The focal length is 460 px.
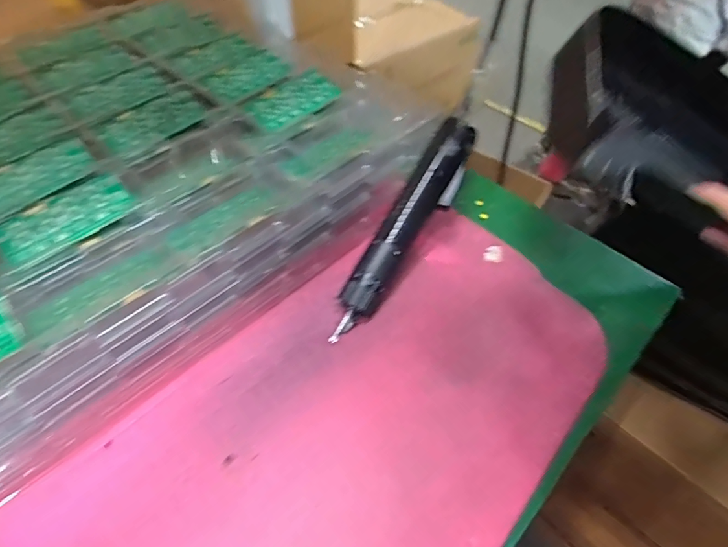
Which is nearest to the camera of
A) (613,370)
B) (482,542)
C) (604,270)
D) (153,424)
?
(482,542)

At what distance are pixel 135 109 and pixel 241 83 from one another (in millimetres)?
109

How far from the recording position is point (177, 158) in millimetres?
432

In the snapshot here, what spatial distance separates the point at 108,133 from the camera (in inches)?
16.68

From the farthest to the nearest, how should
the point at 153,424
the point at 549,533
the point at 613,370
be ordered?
the point at 549,533
the point at 613,370
the point at 153,424

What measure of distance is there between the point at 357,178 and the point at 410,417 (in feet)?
0.678

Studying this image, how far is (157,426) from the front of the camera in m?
0.336

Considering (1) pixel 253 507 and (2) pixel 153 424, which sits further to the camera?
(2) pixel 153 424

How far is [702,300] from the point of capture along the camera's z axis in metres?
0.488

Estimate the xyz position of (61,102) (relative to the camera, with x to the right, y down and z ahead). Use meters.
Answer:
(-0.297, -0.168, 0.448)

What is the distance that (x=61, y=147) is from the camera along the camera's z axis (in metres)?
0.403

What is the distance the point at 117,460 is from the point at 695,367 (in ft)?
2.067

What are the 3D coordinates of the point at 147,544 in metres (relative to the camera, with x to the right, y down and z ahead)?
(-0.138, 0.172, 0.291)

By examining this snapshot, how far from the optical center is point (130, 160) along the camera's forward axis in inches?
16.49

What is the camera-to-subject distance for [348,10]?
1325 millimetres

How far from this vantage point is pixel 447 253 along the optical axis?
1.443 ft

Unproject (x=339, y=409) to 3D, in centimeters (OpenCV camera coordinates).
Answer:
(-1.9, 10.3, 34.6)

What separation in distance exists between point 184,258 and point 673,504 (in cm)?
68.1

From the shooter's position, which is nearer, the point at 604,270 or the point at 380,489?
the point at 380,489

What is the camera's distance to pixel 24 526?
0.292 m

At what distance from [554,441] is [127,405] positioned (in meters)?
0.318

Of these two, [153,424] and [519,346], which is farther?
[519,346]

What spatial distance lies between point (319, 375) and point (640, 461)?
0.495m
